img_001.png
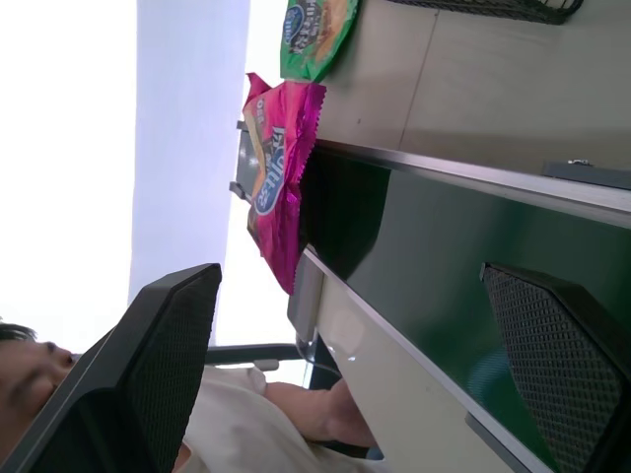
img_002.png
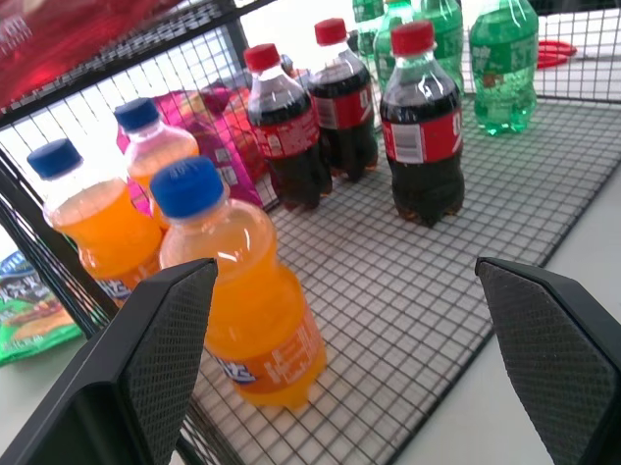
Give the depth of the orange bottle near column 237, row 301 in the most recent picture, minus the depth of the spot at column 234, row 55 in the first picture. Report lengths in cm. -61.1
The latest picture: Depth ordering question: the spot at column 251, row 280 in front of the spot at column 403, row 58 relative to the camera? yep
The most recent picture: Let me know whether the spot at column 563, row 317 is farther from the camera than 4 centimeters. yep
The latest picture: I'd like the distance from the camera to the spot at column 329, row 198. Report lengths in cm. 40.2
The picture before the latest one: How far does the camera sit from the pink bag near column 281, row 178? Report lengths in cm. 27.5
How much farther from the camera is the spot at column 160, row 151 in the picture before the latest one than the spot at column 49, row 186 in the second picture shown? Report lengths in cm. 58.3
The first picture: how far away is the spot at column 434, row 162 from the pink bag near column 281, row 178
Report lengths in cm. 12.4
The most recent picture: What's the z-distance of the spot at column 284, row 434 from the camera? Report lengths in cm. 22.4
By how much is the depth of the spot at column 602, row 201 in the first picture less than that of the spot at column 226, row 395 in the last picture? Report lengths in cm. 14.5
